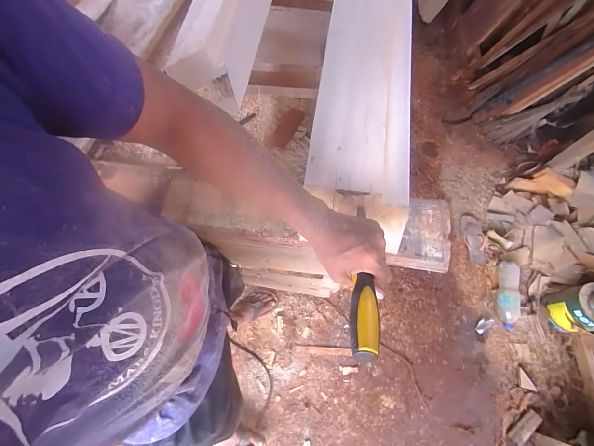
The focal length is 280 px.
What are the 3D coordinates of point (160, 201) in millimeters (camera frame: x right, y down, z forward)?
(-252, -40, 524)

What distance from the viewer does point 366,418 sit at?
108.6 cm

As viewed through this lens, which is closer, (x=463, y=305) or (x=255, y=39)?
(x=255, y=39)

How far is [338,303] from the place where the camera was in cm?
122.8

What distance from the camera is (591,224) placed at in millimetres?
1223

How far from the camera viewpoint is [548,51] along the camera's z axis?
1396 millimetres

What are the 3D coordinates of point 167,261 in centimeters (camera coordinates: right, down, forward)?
(-14.6, 4.4, 32.2)

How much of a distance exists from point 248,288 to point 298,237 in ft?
2.66

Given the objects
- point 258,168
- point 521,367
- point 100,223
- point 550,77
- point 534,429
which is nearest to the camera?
point 100,223

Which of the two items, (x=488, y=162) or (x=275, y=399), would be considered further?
(x=488, y=162)

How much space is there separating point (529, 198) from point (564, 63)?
58.6 centimetres

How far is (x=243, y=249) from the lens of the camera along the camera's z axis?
578 millimetres

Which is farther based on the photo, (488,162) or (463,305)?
(488,162)

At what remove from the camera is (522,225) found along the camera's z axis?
1353mm

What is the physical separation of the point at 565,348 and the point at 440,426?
0.63 meters

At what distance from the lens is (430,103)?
1.63 metres

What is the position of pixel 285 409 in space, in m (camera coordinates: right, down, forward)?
(-0.044, 0.724, 1.107)

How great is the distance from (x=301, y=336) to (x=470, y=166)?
121.0cm

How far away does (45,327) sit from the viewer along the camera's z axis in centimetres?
19.5

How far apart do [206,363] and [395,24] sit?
72.5 centimetres

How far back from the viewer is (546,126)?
159.4cm

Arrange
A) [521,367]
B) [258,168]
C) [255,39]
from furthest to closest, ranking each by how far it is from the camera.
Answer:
1. [521,367]
2. [255,39]
3. [258,168]

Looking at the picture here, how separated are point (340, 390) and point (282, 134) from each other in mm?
1015
